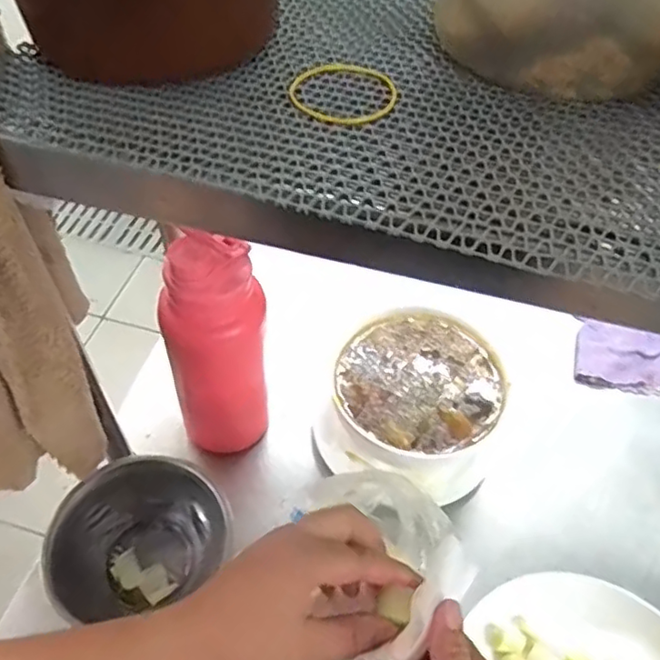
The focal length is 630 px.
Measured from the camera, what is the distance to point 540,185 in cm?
25.6

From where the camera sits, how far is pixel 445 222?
243 millimetres

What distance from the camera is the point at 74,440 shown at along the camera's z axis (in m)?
0.461

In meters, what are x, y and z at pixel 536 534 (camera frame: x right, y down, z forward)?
(0.201, 0.199, 0.616)

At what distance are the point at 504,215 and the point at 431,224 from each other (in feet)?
0.095

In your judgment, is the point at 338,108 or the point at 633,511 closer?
the point at 338,108

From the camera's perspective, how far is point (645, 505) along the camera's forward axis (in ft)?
2.127

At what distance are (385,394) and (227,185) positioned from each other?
1.293 feet

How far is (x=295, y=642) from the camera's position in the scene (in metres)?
0.350

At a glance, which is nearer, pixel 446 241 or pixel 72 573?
pixel 446 241

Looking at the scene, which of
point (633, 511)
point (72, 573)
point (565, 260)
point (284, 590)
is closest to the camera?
point (565, 260)

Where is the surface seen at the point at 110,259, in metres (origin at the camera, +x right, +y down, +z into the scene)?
(-0.717, -0.230, 2.065)

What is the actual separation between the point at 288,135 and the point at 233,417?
0.368 m

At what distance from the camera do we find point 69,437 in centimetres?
45.6

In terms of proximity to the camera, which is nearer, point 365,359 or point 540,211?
point 540,211

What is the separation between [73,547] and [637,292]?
525mm

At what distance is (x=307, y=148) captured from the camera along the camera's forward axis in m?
0.271

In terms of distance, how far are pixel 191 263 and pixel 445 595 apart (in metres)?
0.282

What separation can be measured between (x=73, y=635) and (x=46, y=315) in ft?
0.593

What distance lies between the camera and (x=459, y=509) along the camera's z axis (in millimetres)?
627

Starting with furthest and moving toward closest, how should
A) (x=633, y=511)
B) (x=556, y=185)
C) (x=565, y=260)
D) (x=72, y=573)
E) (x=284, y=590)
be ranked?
(x=633, y=511)
(x=72, y=573)
(x=284, y=590)
(x=556, y=185)
(x=565, y=260)

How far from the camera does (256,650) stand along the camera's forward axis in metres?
0.344

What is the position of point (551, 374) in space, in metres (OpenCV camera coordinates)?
(0.255, 0.051, 0.728)
